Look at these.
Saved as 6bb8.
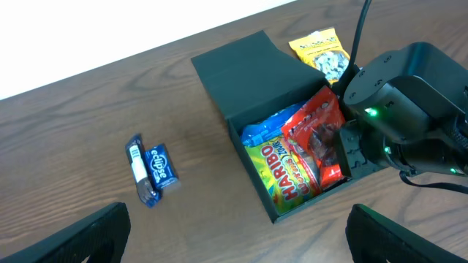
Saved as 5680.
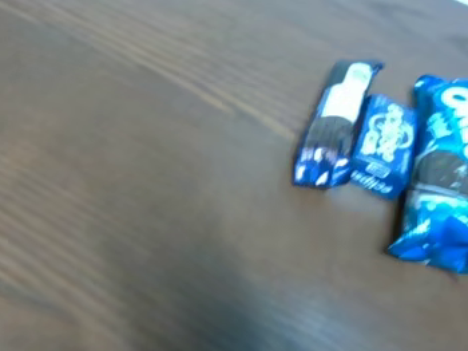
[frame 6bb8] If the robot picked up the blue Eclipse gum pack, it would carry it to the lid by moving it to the right in the frame.
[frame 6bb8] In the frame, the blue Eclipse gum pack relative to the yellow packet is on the left.
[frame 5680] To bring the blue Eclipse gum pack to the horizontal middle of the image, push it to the left.
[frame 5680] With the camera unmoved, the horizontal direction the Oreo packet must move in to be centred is left.
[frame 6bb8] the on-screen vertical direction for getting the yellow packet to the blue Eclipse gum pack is down
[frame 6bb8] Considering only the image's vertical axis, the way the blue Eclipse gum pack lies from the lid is down.
